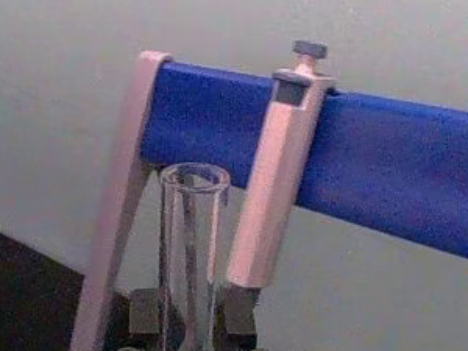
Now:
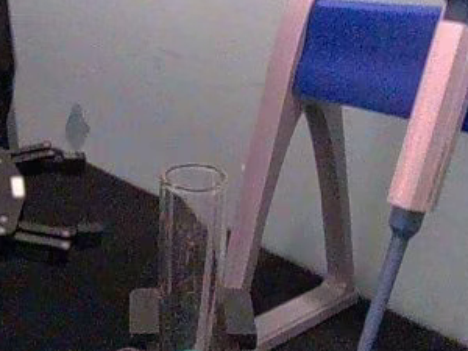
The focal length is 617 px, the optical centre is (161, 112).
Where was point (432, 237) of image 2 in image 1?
[282, 287]
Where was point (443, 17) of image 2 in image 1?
[275, 98]
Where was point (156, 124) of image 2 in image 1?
[17, 166]
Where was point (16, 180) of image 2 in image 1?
out of view
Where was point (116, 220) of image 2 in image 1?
out of view
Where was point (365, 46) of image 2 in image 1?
[209, 113]
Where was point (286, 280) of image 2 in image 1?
hidden
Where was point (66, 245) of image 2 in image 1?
out of view
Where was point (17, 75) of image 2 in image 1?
out of view
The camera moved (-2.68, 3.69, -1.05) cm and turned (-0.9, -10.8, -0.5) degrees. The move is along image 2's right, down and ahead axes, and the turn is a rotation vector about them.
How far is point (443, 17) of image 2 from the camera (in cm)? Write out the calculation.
In image 1: (275, 98)
Lens distortion: small
Without the rotation = (275, 98) rotated by (0.9, 10.8, 0.5) degrees = (401, 89)
Parallax in y = 89 - 17 = 72 px
Pixels from centre = 89 - 112 = -23 px
Depth = (focal length * move down - pixels from centre * move ahead) / parallax = (617 * 3.69 - (-23) * (-1.05)) / 72 = (2276.73 - 24.15) / 72 = 2252.58 / 72 = 31.3 cm
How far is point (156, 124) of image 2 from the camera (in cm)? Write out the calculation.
In image 1: (17, 166)
Lens distortion: small
Without the rotation = (17, 166) rotated by (0.9, 10.8, 0.5) degrees = (136, 154)
Parallax in y = 154 - 124 = 30 px
Pixels from centre = 154 - 112 = 42 px
Depth = (focal length * move down - pixels from centre * move ahead) / parallax = (617 * 3.69 - 42 * (-1.05)) / 30 = (2276.73 - (-44.1)) / 30 = 2320.83 / 30 = 77.4 cm
